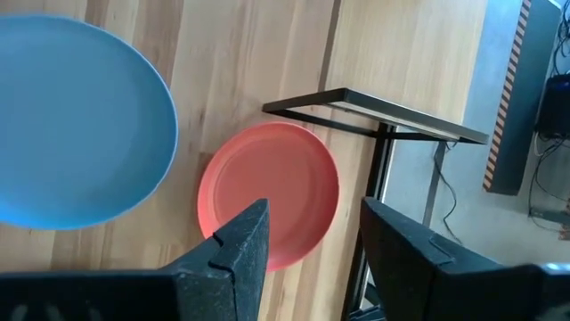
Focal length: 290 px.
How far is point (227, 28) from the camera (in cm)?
35.2
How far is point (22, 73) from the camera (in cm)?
27.3
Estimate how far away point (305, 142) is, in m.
0.40
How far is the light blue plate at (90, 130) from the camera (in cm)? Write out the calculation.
Real size ~ 19.4 cm
Opposite edges: (88, 25), (88, 225)
Apparent size = 225 - 25 = 200 px
Depth = focal length * real size / apparent size = 290 * 19.4 / 200 = 28.1 cm
